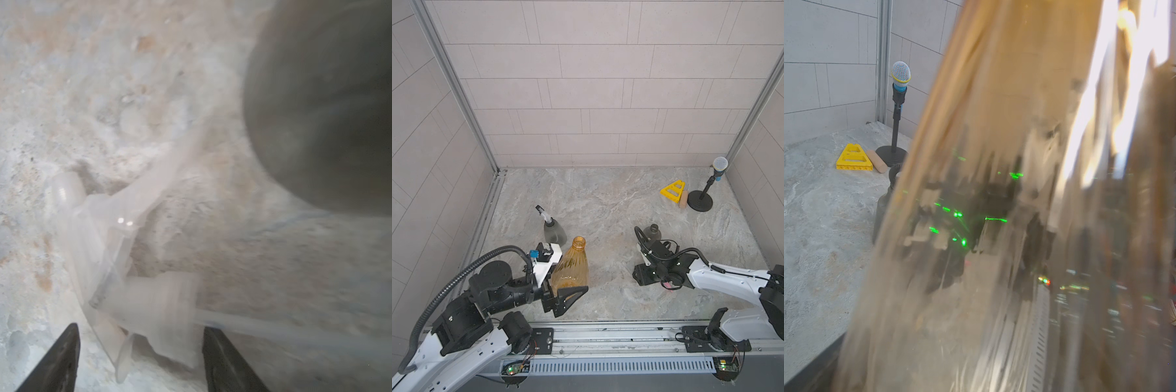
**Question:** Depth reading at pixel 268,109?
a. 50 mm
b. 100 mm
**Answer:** b.

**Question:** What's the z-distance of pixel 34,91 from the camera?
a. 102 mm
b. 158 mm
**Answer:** a.

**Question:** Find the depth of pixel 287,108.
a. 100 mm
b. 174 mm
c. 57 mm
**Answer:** a.

